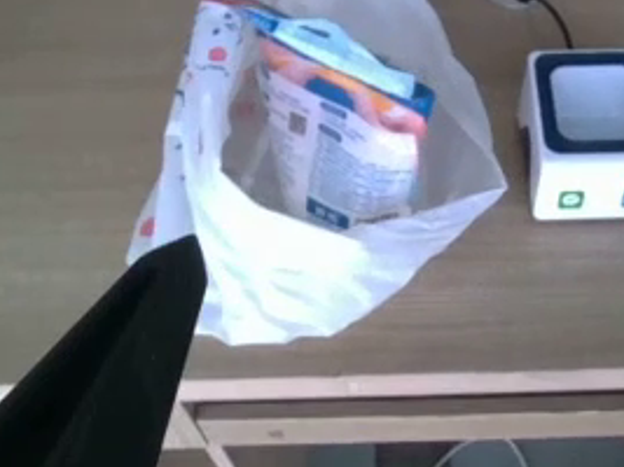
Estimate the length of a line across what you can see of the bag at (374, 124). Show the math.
True size ≈ 20.1 cm
Edge pixels: (185, 70), (493, 158)
Size in the image = √((493 - 185)² + (158 - 70)²) = 320 px
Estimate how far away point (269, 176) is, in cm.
53.8
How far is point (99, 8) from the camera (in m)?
0.696
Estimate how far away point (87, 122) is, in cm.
61.5
